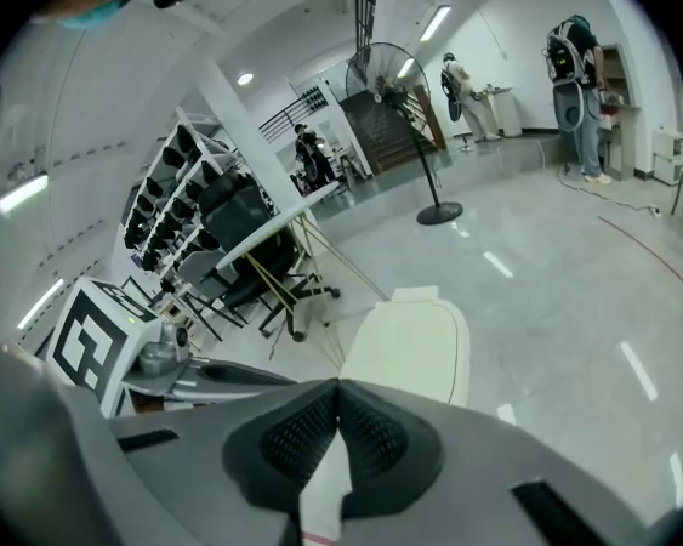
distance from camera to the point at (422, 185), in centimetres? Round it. 175 cm
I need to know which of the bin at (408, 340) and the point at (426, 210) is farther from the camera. the point at (426, 210)
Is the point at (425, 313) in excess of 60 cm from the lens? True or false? false
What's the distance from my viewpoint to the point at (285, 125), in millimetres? 5728 mm
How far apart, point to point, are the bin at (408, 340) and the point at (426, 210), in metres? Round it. 1.65 m
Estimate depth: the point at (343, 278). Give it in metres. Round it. 1.43 m
